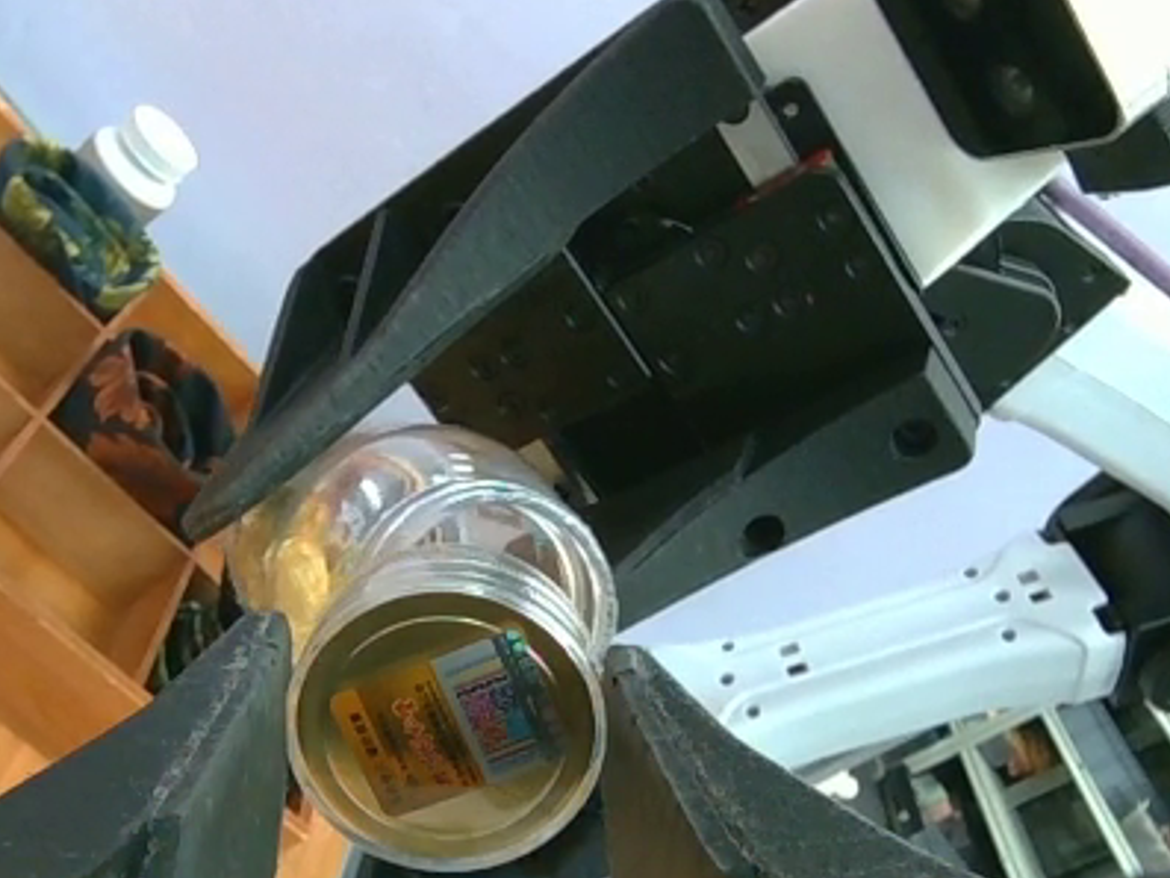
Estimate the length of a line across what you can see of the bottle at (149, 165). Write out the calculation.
Physical span ≈ 4.3 cm
Edge pixels: (118, 127), (174, 195)
Span in the image = sqrt((174 - 118)^2 + (195 - 127)^2) = 88 px
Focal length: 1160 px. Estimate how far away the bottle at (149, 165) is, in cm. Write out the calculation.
Distance = focal length * physical span / span in the image = 1160 * 4.3 / 88 = 56.7 cm
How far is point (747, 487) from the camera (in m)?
0.213
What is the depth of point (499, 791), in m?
0.141
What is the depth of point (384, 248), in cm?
22.1
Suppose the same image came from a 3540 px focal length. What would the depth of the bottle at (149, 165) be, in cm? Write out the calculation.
Distance = focal length * physical span / span in the image = 3540 * 4.3 / 88 = 173.0 cm
